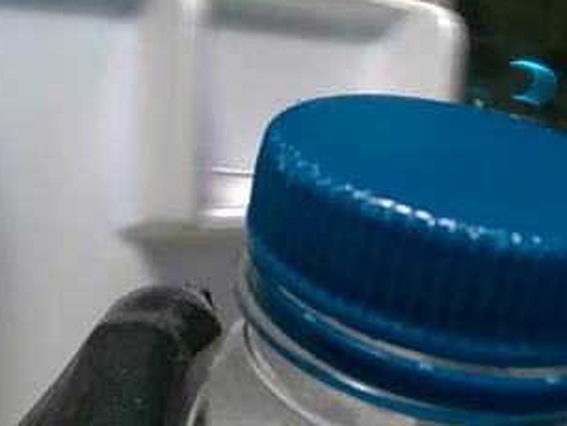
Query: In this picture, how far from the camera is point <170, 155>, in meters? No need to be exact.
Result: ~0.39 meters
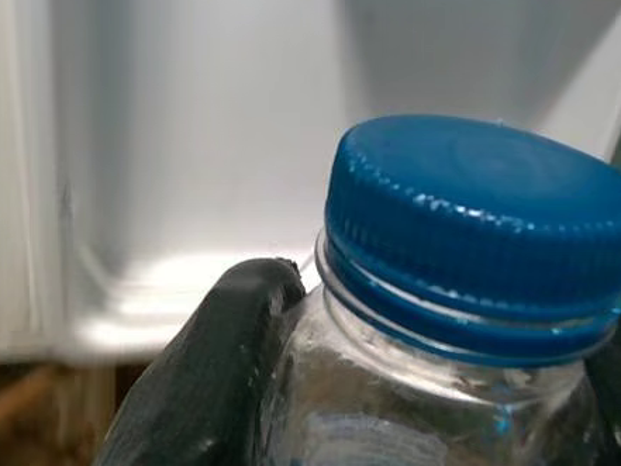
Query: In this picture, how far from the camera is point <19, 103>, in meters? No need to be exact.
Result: ~0.28 meters
